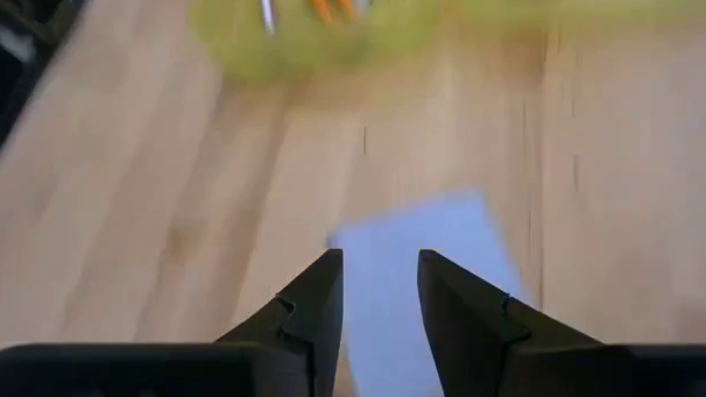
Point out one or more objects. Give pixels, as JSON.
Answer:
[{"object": "pencils", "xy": [320, 0]}]

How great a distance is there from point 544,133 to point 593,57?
5.3 centimetres

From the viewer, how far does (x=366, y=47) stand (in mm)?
215

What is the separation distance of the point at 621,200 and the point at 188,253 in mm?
208

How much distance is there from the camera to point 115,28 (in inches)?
10.89

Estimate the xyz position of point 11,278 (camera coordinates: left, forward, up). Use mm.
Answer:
(190, 205, -45)

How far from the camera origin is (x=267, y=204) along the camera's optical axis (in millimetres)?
197

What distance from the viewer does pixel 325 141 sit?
205mm

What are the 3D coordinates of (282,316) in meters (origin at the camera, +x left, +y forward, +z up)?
(0.012, 0.066, -0.021)

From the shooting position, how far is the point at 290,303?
71 millimetres

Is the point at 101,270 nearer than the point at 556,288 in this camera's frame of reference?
No

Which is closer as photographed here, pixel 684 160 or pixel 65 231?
pixel 684 160

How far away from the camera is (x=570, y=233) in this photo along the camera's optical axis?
0.165 metres

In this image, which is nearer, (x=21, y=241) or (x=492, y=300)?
(x=492, y=300)

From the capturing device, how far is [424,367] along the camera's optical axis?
0.155 meters

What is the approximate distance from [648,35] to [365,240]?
0.181 meters

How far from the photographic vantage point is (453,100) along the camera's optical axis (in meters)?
0.201

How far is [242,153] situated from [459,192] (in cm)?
11.9
